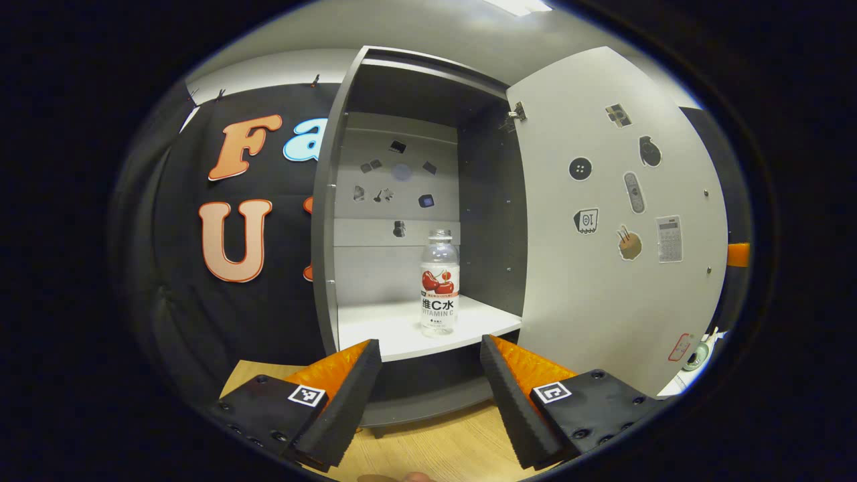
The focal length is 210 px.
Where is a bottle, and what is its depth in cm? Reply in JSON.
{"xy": [438, 265], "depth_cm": 32.0}
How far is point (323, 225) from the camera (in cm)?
22.0
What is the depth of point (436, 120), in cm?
56.7
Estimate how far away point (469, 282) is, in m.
0.582
